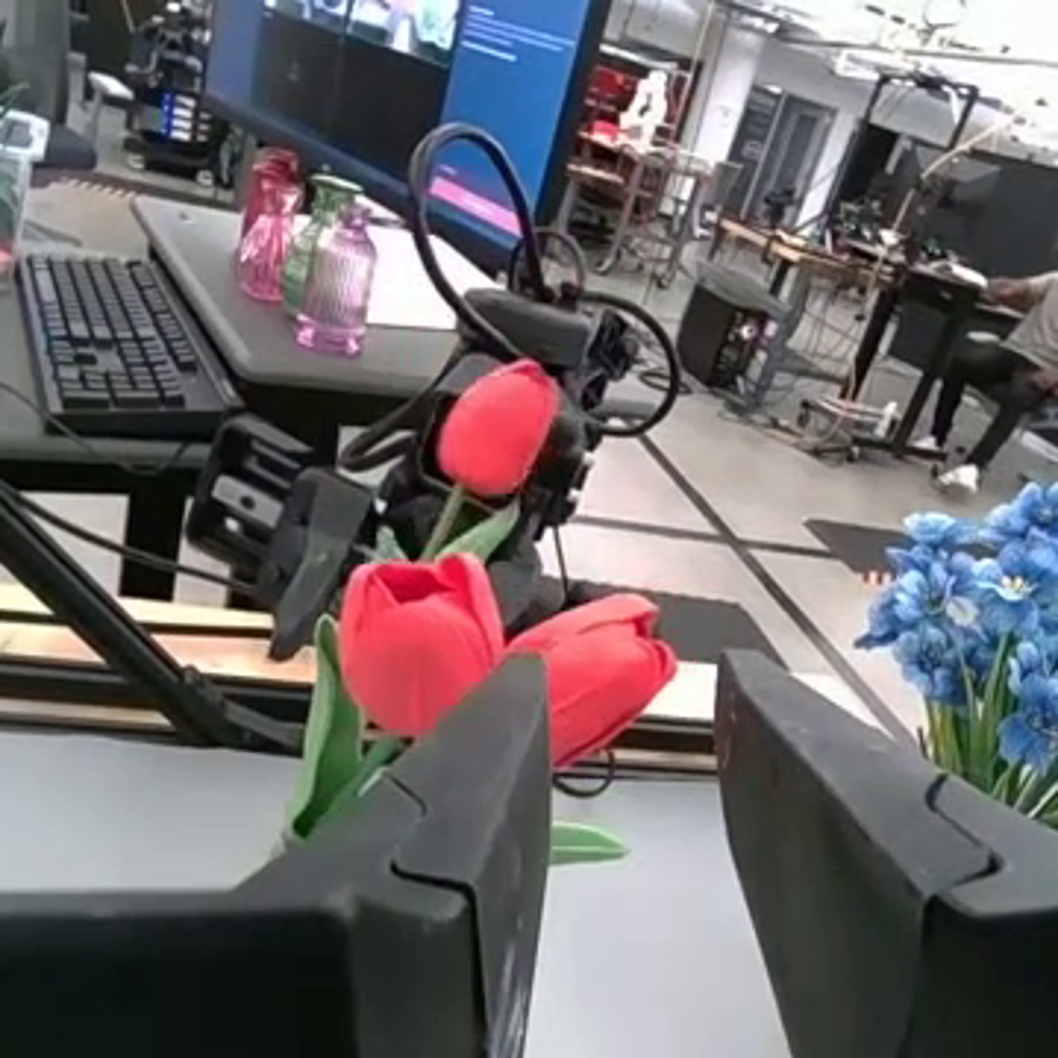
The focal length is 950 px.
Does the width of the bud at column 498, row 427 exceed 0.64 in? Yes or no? yes
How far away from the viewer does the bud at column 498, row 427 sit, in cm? Depth: 32.3 cm.
